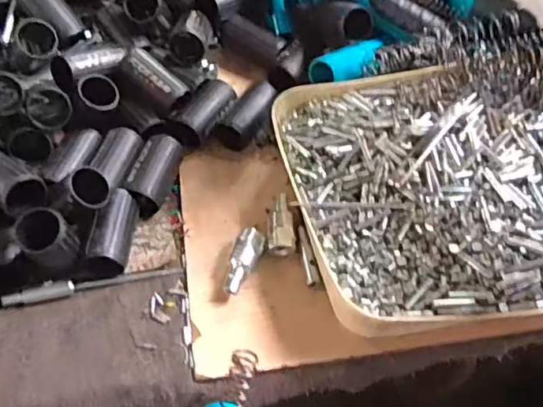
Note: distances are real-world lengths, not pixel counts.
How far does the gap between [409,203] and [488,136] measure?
0.099 m

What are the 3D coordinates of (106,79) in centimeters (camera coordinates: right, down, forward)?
(-14.0, -10.6, 48.9)

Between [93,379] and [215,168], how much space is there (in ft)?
0.664

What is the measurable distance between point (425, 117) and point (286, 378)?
9.30 inches

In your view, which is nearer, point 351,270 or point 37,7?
point 351,270

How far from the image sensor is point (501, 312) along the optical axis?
37.6 cm

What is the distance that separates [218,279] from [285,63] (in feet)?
0.732

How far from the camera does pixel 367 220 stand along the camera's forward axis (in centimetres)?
41.2

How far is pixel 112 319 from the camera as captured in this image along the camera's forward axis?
0.428 metres

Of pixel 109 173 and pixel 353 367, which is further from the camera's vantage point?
pixel 109 173

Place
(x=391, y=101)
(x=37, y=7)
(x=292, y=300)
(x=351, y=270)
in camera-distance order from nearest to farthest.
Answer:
(x=351, y=270) < (x=292, y=300) < (x=391, y=101) < (x=37, y=7)

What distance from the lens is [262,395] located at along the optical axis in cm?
40.4

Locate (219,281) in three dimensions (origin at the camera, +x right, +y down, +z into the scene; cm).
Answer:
(-4.0, 6.1, 44.1)

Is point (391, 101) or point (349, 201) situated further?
point (391, 101)

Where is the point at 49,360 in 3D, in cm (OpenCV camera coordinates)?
(-15.8, 11.1, 40.9)

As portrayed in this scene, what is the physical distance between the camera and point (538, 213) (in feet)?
1.351

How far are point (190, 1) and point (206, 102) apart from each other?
0.118m

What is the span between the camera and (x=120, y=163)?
1.551ft

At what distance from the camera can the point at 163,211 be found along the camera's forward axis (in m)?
0.482

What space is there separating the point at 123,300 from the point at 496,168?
0.989ft

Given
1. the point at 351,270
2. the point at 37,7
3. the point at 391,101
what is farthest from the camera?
the point at 37,7

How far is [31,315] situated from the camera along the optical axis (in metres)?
0.431

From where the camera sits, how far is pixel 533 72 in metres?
0.455
